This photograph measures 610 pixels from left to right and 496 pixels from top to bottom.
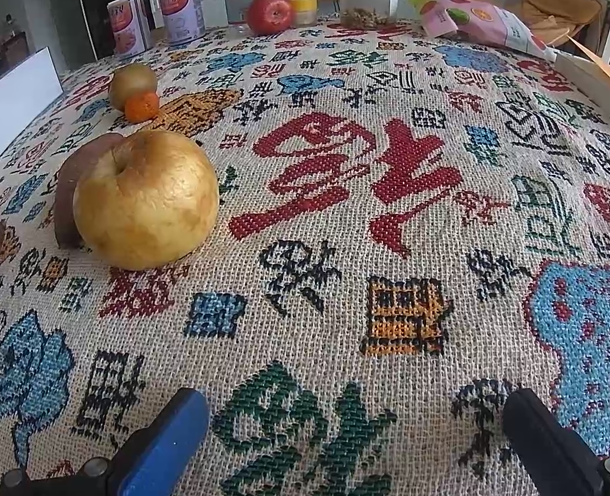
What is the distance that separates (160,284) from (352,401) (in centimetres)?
9.6

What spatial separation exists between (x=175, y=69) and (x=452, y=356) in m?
0.415

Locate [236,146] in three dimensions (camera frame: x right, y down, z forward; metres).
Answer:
(-0.045, -0.065, 0.217)

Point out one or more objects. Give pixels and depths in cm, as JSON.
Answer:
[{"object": "snack bag", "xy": [484, 22], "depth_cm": 34.2}, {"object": "yellow apple", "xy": [147, 200], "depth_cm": 12.0}]

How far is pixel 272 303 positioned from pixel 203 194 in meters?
0.052

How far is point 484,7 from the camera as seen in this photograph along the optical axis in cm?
35.7

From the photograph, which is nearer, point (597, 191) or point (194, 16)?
point (597, 191)

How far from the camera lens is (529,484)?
0.074m

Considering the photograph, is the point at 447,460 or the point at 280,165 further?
the point at 280,165

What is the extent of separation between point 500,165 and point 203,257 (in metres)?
0.171

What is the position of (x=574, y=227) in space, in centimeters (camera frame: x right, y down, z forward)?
(14.0, -1.6, 14.4)

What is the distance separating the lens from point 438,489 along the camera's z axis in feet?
0.264

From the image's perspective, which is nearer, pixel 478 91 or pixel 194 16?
pixel 478 91

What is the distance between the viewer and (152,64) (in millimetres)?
417

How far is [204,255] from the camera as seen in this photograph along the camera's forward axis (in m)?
0.154

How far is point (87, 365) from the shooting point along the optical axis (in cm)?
12.3

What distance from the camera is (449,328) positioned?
116 mm

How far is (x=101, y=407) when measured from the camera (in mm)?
110
